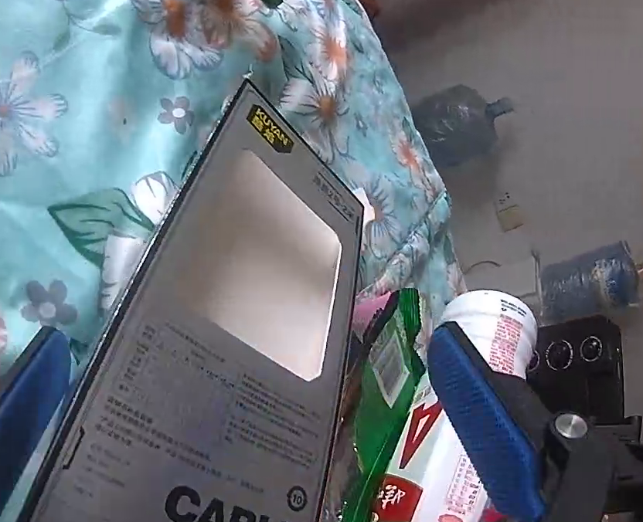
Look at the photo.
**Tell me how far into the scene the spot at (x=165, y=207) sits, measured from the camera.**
6.4 inches

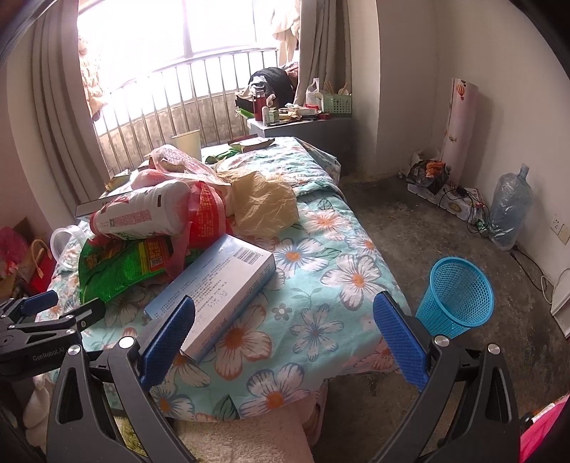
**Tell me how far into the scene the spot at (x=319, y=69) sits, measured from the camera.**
45.2 inches

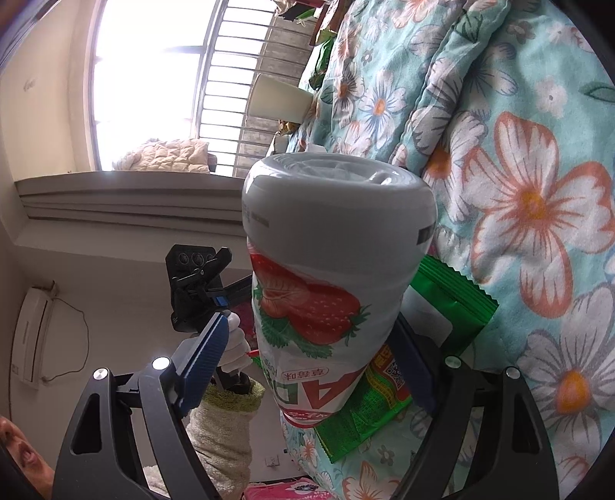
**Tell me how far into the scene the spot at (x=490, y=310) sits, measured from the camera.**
2.8 inches

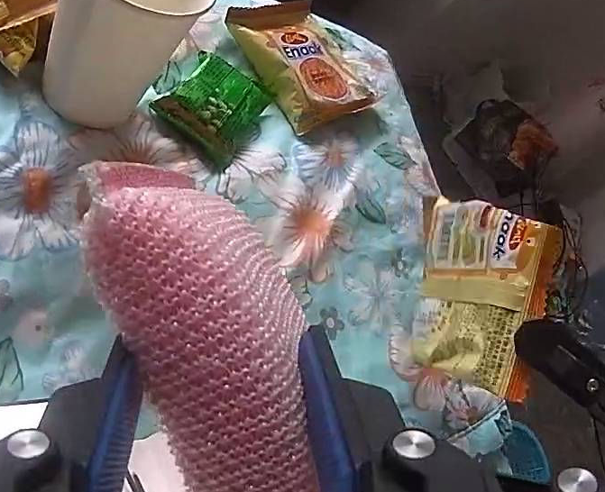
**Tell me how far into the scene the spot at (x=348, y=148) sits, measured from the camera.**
14.6 inches

